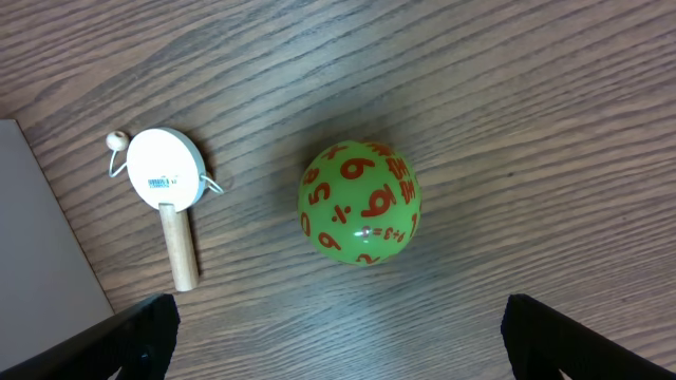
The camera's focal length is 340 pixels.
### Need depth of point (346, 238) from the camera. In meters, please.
~0.155 meters

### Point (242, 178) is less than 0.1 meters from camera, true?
no

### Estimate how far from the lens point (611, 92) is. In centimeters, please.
~20.5 centimeters

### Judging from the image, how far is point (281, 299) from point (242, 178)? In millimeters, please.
~87 millimeters

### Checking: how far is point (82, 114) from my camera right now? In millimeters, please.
~205 millimeters

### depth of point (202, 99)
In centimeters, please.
~20.4 centimeters

